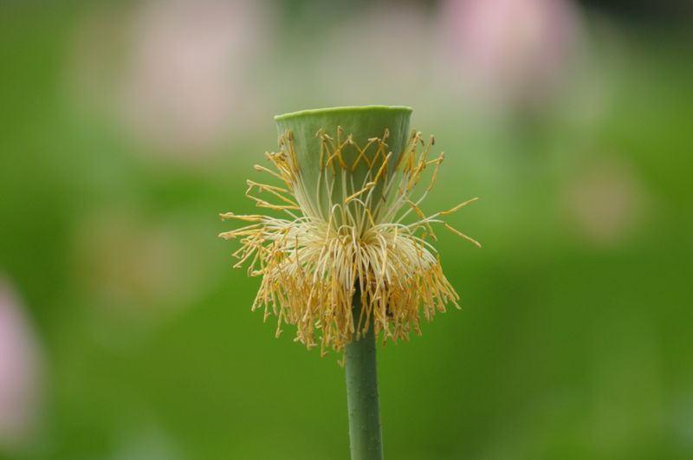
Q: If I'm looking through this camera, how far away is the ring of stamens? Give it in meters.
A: 0.312 metres.
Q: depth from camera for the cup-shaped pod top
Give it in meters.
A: 0.296 metres.
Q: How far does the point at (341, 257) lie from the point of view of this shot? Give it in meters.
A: 0.307 metres.
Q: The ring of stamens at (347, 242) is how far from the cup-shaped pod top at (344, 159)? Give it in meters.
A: 0.026 metres.
